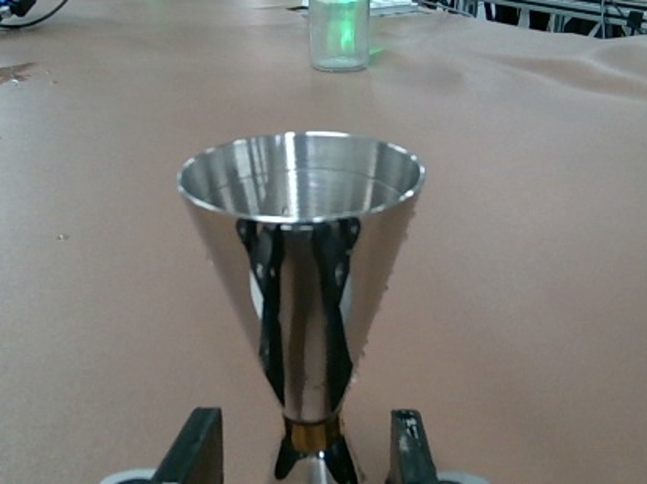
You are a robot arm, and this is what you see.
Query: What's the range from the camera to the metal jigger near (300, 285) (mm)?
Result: 116
